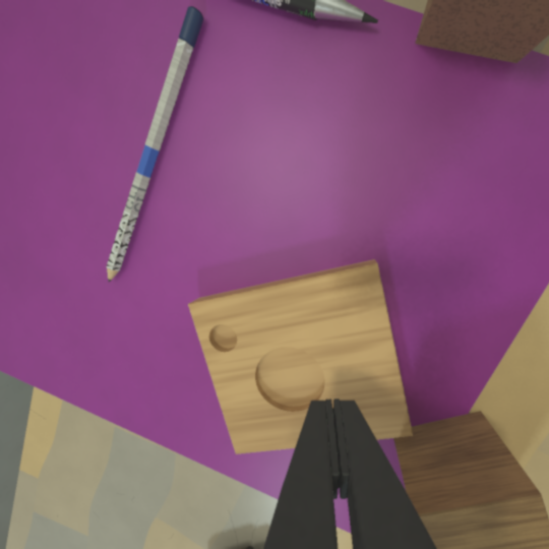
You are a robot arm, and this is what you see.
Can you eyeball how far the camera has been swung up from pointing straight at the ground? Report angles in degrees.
17°
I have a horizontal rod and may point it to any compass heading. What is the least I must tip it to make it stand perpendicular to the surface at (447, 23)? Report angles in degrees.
0°
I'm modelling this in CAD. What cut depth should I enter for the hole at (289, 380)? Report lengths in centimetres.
0.4 centimetres
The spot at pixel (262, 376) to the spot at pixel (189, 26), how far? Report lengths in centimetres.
17.9 centimetres
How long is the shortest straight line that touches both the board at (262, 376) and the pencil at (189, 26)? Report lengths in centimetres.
4.9 centimetres
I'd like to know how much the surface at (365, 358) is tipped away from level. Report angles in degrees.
0°
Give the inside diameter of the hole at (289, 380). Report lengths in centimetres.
3.9 centimetres
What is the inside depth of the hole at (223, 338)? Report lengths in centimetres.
0.5 centimetres
